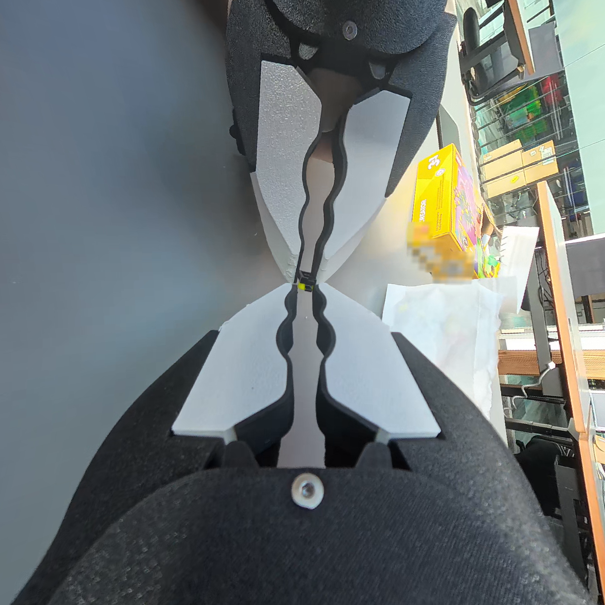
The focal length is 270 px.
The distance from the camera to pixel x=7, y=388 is 9.4 cm.
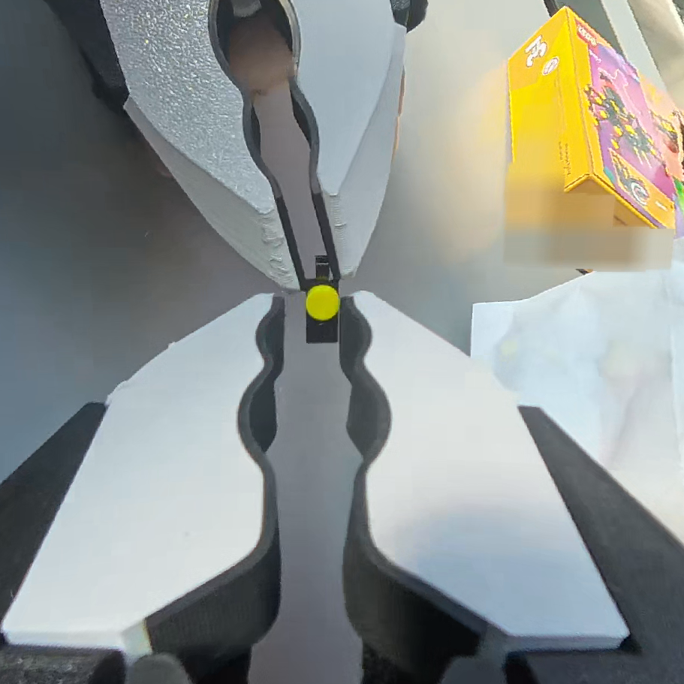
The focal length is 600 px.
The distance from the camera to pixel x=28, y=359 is 15.7 cm.
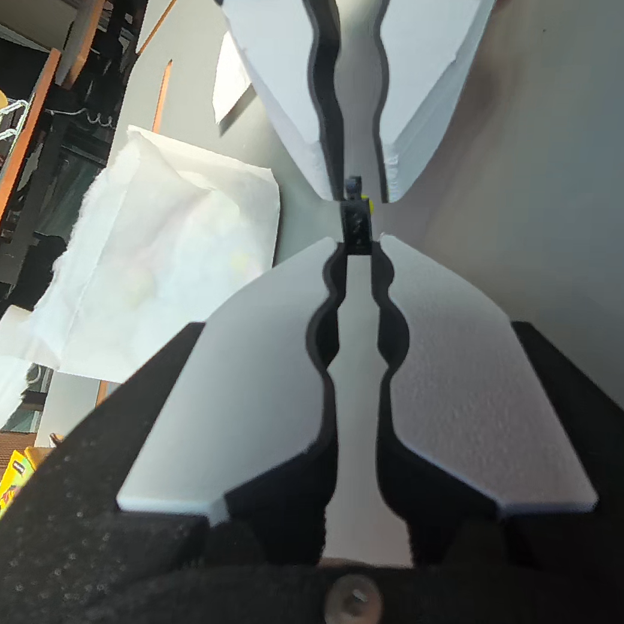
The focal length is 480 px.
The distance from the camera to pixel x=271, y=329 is 9.6 cm.
